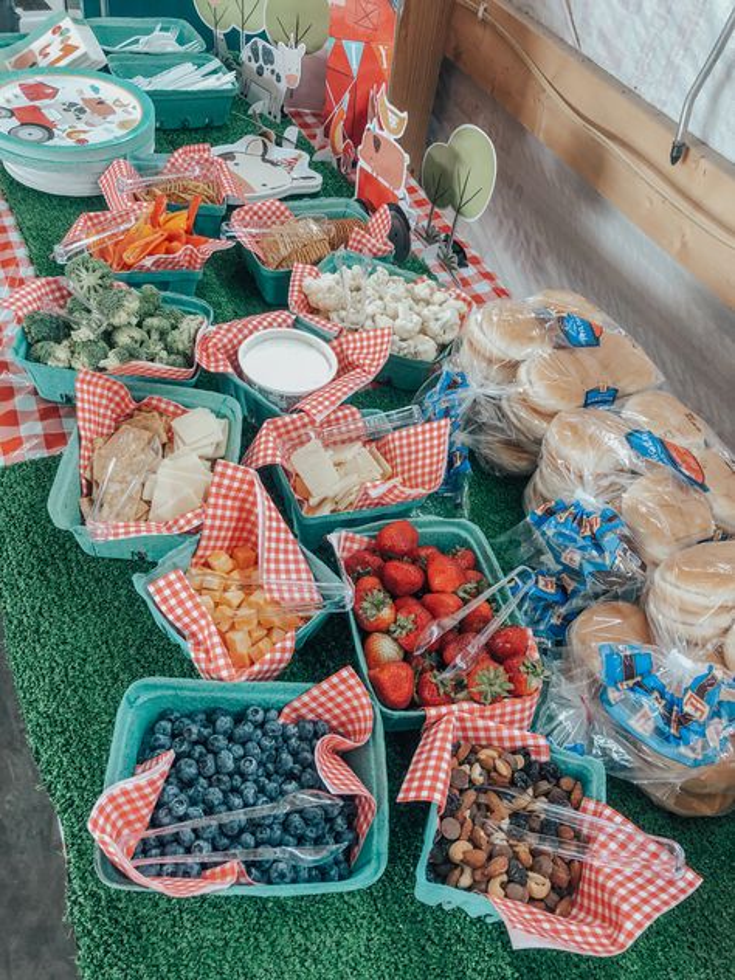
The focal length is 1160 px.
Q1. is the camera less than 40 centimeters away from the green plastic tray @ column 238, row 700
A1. No.

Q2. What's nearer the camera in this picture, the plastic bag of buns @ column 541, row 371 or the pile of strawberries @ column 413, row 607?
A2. The pile of strawberries.

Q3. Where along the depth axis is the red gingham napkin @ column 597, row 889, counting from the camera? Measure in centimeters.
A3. 86.2 centimeters.

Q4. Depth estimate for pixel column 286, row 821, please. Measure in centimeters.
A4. 86.1 centimeters.

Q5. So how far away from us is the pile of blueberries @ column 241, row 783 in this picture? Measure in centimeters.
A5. 87.4 centimeters.

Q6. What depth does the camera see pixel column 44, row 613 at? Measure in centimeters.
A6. 101.8 centimeters.

